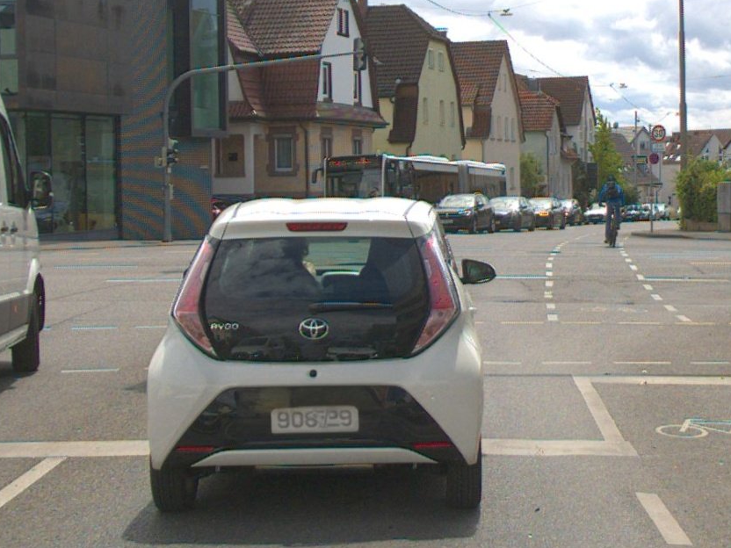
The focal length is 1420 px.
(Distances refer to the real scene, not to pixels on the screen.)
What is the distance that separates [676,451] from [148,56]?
41884 millimetres

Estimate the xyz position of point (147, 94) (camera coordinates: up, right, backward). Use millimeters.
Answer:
(5787, -7335, -48448)

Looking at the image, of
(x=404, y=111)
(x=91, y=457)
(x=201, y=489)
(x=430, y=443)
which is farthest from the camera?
(x=404, y=111)

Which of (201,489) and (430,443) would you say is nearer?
(430,443)

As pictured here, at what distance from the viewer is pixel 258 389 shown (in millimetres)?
6490

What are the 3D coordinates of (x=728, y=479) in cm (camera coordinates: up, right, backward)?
(-107, 198, -768)

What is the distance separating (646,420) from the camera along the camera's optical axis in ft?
31.6

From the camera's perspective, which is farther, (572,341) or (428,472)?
(572,341)

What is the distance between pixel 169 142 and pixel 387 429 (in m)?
40.9

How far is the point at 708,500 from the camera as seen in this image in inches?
279

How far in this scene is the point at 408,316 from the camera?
21.3ft

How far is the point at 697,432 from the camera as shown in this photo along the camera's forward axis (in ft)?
29.7

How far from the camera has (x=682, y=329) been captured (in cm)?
1584

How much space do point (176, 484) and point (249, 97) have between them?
53.8 metres

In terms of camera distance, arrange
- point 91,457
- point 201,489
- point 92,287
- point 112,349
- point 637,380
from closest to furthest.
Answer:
point 201,489 → point 91,457 → point 637,380 → point 112,349 → point 92,287

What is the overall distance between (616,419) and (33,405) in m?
4.24

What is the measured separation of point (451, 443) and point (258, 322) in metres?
1.02

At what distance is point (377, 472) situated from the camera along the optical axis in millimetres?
6597

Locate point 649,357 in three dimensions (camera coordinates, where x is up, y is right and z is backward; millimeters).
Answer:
(-752, 2668, -13233)

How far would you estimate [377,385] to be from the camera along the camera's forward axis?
21.1 feet

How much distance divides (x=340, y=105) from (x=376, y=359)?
5767 cm

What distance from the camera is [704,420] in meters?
9.62

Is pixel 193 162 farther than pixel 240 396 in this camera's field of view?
Yes
